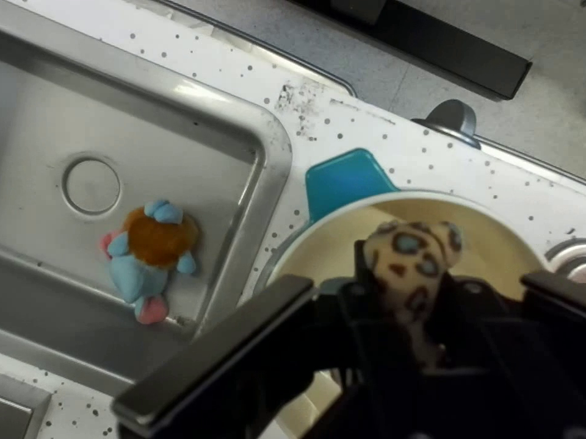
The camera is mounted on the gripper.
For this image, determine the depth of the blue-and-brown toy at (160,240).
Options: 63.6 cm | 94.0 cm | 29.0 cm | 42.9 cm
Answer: 29.0 cm
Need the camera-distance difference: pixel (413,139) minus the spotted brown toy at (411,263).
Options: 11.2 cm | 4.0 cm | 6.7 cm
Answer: 11.2 cm
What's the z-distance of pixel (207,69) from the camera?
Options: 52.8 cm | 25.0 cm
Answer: 25.0 cm
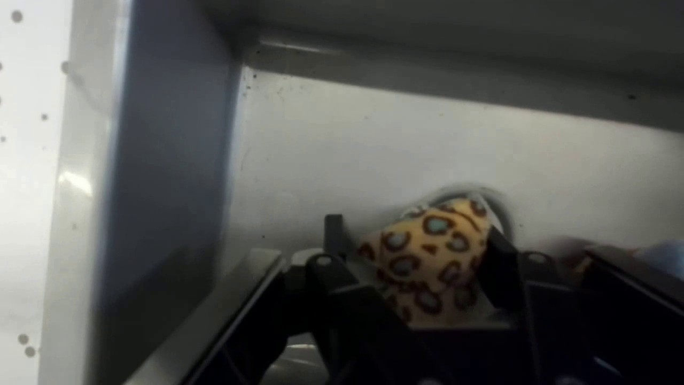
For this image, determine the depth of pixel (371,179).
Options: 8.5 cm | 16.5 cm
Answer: 16.5 cm
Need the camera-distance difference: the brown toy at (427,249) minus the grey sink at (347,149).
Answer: -2.4 cm.
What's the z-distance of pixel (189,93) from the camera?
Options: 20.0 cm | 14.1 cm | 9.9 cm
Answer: 14.1 cm
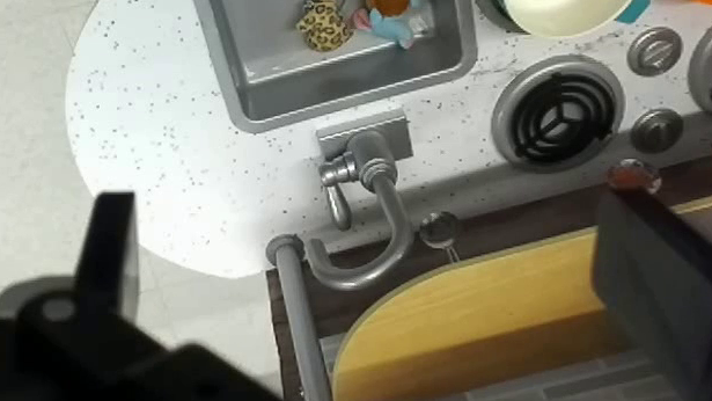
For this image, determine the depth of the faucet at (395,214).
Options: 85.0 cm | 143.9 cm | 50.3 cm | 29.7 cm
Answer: 85.0 cm
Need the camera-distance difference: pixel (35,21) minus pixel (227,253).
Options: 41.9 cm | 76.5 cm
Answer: 41.9 cm
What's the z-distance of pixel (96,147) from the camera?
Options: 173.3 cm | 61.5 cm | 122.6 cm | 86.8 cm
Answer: 86.8 cm
